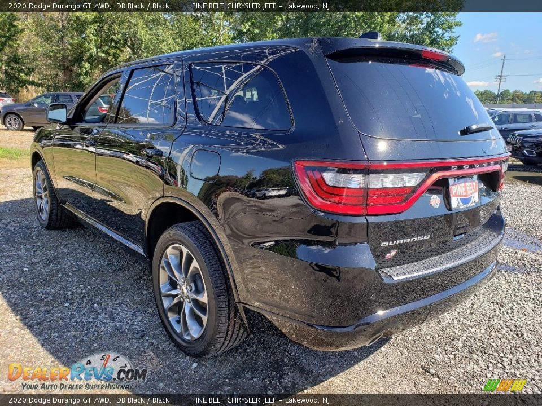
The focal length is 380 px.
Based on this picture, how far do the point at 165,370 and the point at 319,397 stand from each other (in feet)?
3.08

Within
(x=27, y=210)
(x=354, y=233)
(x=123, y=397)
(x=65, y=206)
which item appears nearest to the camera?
(x=354, y=233)

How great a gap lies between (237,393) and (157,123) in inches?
73.0

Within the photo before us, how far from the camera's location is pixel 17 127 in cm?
1662

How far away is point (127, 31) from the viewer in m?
25.0

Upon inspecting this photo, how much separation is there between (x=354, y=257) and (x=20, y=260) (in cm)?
357

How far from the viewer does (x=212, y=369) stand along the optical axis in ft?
7.77

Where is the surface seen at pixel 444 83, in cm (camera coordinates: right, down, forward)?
(103, -71, 228)

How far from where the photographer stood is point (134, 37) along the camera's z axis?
25.5 meters

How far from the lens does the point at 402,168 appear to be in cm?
172

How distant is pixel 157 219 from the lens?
108 inches

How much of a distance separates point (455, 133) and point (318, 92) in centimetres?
80

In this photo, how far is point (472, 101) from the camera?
7.88 feet

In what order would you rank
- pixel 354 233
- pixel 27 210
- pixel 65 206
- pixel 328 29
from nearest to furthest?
pixel 354 233, pixel 65 206, pixel 27 210, pixel 328 29

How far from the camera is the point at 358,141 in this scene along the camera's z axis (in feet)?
5.60

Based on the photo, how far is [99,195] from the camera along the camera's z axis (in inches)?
133

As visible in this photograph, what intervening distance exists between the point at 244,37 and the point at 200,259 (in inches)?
919

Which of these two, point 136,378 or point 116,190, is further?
point 116,190

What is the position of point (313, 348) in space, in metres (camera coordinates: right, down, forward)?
(0.20, 0.70, 1.84)

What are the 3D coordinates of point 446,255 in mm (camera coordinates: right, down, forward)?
(925, 275, 2016)

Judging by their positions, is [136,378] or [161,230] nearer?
[136,378]

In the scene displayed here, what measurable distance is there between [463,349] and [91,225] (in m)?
3.32

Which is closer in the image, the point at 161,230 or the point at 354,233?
the point at 354,233
